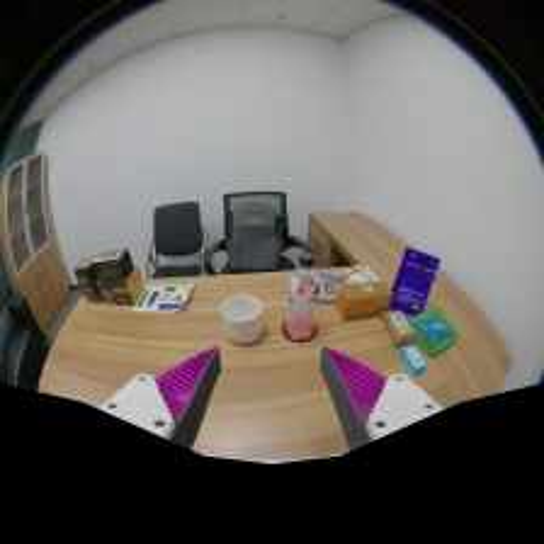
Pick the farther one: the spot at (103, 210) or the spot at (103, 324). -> spot at (103, 210)
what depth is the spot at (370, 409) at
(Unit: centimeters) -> 7.5
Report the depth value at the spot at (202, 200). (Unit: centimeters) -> 160.5
